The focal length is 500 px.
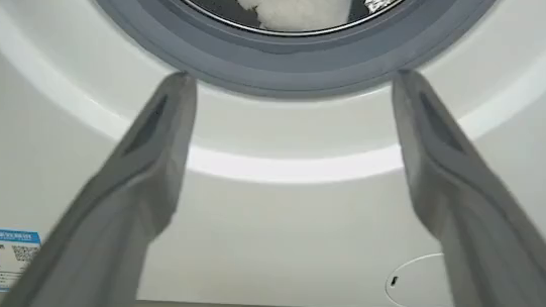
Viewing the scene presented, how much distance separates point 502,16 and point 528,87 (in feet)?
0.219

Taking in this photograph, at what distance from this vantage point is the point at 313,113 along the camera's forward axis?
43.3cm

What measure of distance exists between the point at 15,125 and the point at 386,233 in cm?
35.2

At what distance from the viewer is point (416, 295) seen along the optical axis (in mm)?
585

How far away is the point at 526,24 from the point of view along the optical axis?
36.5 centimetres

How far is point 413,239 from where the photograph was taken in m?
0.514

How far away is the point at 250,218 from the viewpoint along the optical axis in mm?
497

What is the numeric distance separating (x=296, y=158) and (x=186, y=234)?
0.138 meters

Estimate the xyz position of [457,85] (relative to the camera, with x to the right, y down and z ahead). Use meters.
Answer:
(0.154, -0.056, 0.405)

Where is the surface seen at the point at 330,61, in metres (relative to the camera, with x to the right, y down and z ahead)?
(0.047, -0.077, 0.414)

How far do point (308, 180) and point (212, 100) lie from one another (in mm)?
114

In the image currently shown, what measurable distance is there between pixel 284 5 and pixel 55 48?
24.7 cm

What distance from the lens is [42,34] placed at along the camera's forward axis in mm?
387

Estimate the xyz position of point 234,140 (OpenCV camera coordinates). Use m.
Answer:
(-0.036, -0.012, 0.455)

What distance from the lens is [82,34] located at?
0.388m

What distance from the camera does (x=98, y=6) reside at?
372 millimetres

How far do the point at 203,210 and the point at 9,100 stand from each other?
0.193 m

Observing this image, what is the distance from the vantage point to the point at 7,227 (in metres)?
0.520
